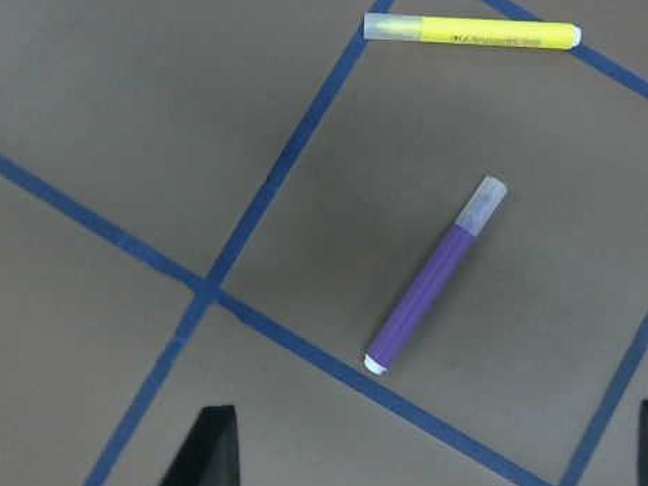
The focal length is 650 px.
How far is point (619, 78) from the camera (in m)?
0.41
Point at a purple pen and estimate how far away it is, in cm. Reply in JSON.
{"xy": [405, 317], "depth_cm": 38.6}
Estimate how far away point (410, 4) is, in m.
0.41
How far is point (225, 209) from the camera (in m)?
0.40
